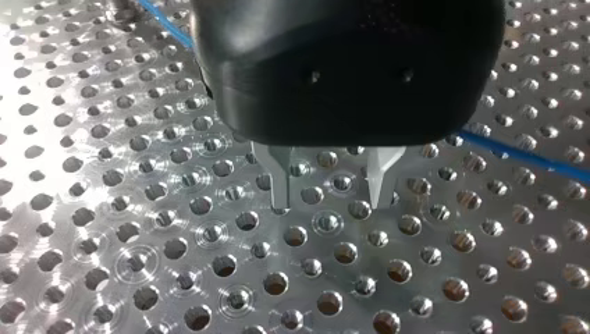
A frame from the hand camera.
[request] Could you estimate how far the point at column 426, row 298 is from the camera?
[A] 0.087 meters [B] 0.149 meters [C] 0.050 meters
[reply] B
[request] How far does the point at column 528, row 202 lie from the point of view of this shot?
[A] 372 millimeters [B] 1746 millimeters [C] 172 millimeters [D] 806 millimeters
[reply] C
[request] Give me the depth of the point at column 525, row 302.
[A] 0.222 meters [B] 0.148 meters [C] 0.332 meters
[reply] B
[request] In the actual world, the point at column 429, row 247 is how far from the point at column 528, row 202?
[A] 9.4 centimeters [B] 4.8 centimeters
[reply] B
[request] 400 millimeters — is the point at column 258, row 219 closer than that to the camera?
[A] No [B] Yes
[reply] B
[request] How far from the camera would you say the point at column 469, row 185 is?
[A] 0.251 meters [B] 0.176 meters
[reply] B
